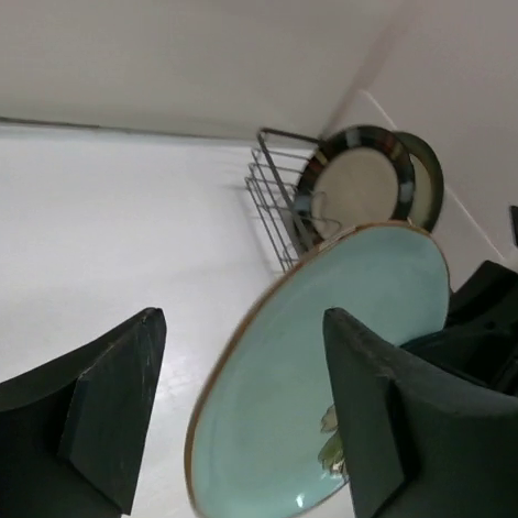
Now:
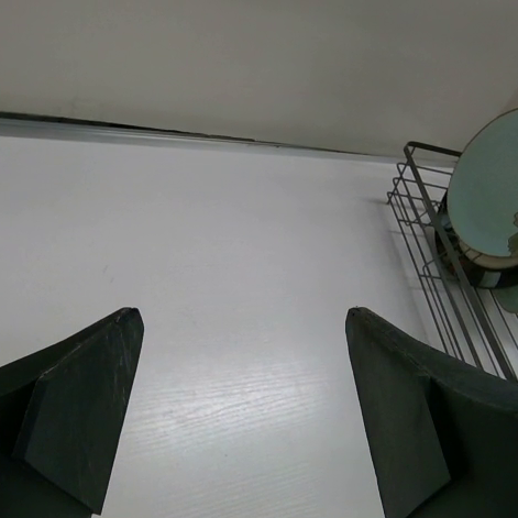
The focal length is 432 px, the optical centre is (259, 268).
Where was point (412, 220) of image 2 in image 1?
[270, 205]
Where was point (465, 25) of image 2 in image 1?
[305, 13]
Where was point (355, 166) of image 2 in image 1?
[212, 152]
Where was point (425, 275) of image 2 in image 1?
[285, 259]
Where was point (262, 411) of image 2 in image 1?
hidden
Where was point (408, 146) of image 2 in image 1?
[261, 132]
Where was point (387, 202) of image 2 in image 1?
[245, 188]
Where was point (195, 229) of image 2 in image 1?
[38, 232]
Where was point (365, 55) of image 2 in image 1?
[211, 38]
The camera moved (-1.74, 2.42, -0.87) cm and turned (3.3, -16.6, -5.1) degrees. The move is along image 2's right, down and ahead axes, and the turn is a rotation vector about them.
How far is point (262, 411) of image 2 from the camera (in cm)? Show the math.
Match in image 1: hidden, so can't triangulate
Depth: about 45.1 cm
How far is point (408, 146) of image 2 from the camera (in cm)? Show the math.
Match in image 1: (261, 132)
Lens distortion: small
Corrected for the turn = (261, 132) rotated by (-3.3, 16.6, 5.1) degrees = (400, 160)
Shift in y = 160 - 146 = 14 px
Pixels from centre = 160 - 268 = -108 px
Depth = (focal length * move down - pixels from centre * move ahead) / shift = (432 * 2.42 - (-108) * (-0.87)) / 14 = (1045.44 - 93.96) / 14 = 951.48 / 14 = 68.0 cm
